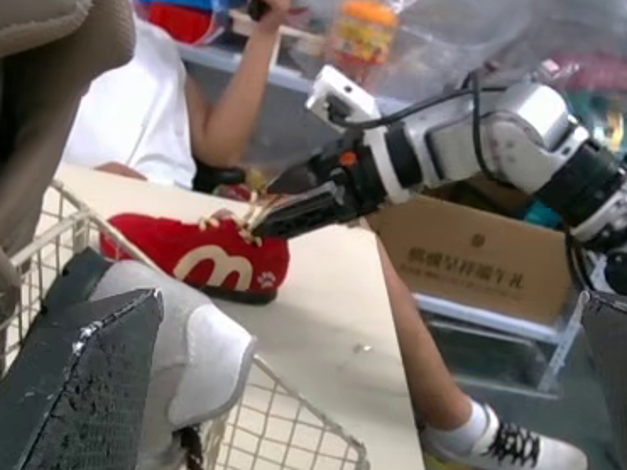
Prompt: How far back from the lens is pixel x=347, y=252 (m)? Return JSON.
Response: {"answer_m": 0.730}

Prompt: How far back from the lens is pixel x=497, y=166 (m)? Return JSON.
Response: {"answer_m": 0.469}

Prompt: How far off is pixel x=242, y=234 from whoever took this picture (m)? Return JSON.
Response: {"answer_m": 0.560}

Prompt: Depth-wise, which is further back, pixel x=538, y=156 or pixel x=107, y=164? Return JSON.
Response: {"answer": "pixel x=107, y=164"}

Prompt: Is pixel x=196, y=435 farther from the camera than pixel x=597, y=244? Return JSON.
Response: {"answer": false}

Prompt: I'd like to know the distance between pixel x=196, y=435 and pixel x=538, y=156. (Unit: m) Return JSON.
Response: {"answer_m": 0.327}

